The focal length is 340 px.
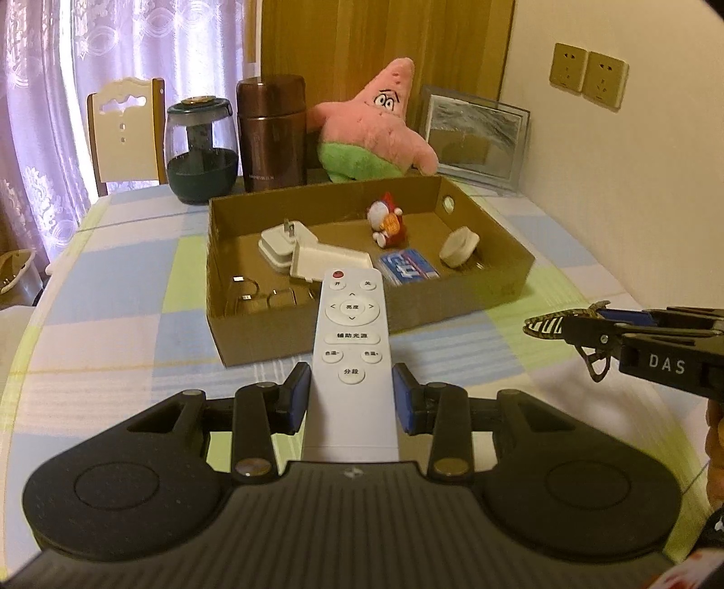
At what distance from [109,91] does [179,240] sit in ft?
3.170

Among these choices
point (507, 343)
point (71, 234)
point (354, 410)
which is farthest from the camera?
point (71, 234)

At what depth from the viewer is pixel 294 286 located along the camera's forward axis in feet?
1.212

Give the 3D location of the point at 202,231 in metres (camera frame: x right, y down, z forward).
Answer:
(-0.213, -0.080, 0.442)

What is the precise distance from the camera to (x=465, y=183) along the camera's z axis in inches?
24.31

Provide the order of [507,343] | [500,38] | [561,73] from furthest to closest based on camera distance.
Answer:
[500,38] > [561,73] > [507,343]

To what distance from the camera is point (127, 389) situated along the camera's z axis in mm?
248

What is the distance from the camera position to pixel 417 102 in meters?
0.580

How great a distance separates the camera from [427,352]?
31.4 cm

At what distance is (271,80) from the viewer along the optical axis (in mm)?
430

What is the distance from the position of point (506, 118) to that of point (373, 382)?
615 mm

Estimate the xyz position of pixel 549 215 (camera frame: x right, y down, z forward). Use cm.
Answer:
(37.5, -13.7, 55.9)

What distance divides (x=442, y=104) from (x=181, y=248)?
52.2 centimetres

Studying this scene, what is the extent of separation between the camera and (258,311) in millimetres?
251

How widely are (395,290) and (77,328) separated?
13.77 inches

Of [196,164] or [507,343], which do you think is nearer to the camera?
[507,343]

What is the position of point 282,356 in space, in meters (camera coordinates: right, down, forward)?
(-0.065, 0.063, 0.300)

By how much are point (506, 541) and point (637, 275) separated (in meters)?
0.546

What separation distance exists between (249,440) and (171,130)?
1.668 ft

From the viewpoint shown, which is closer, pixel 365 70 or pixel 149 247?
pixel 149 247

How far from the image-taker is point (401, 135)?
19.74 inches

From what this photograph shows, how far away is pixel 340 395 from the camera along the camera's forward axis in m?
0.141

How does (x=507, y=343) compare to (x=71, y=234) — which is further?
(x=71, y=234)
